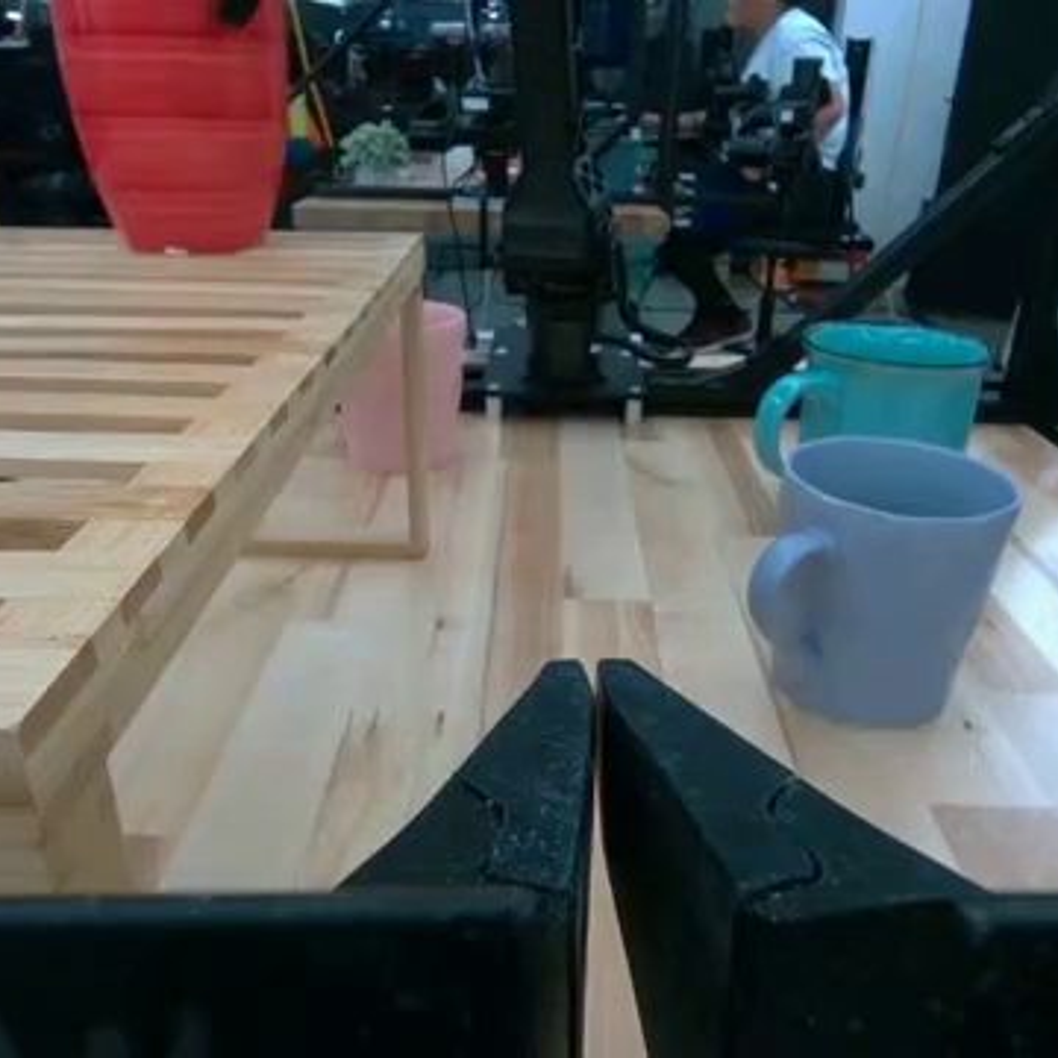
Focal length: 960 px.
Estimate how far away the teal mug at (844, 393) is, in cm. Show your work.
Real size ≈ 12.8 cm
Opposite edges: (759, 406), (983, 374)
Size in the image = √((983 − 759)² + (406 − 374)²) = 226 px
Distance from the camera = focal length × real size / size in the image = 960 × 12.8 / 226 = 54.4 cm
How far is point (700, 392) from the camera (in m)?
0.79
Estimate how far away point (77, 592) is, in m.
0.13
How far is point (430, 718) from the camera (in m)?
0.41
